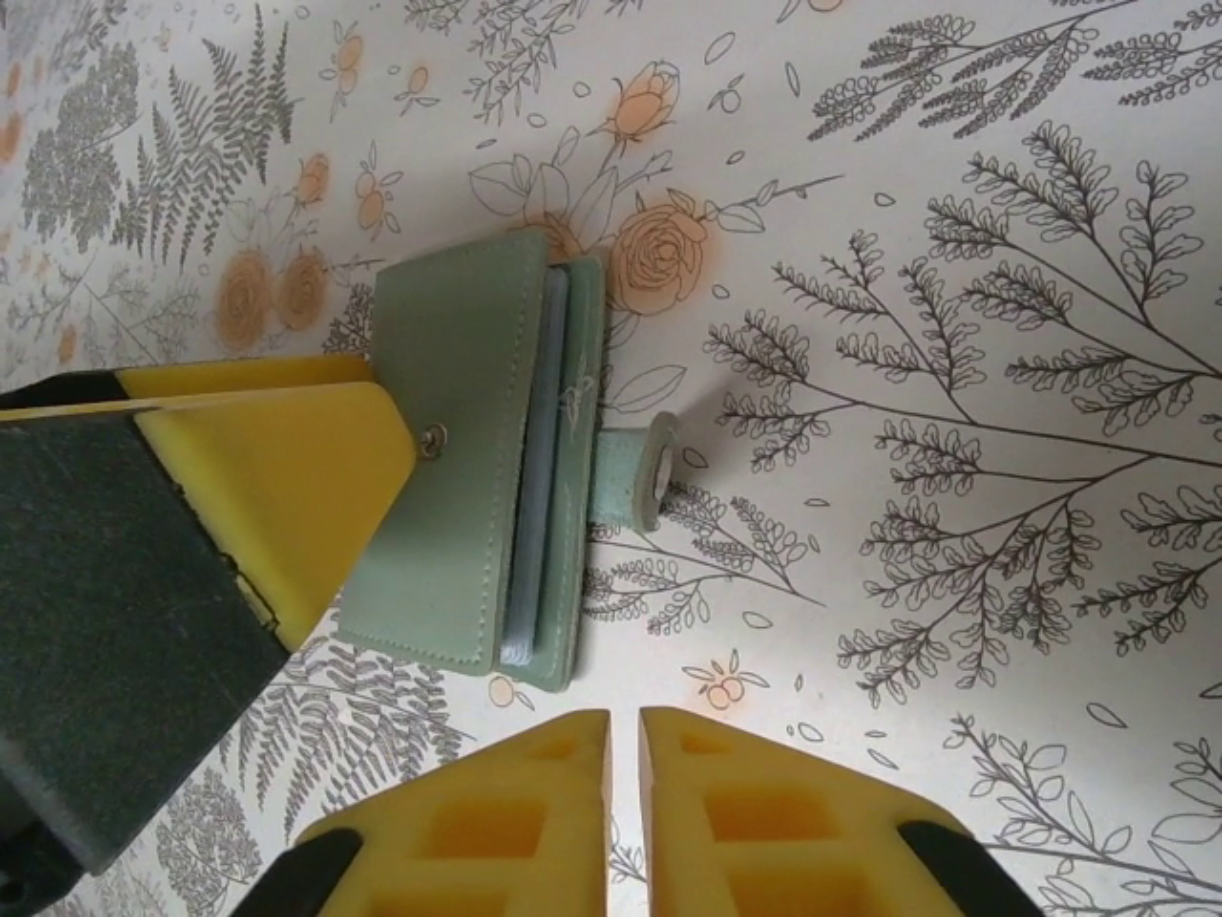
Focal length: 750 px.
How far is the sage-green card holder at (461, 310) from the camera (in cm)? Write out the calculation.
Actual span ≈ 10.4 cm
Opposite edges: (453, 669), (501, 237)
Apparent span = sqrt((501 - 453)^2 + (669 - 237)^2) = 435 px
Depth = focal length * actual span / apparent span = 750 * 10.4 / 435 = 17.9 cm
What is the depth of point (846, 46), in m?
0.151
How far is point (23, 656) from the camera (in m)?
0.084
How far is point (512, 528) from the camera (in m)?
0.173
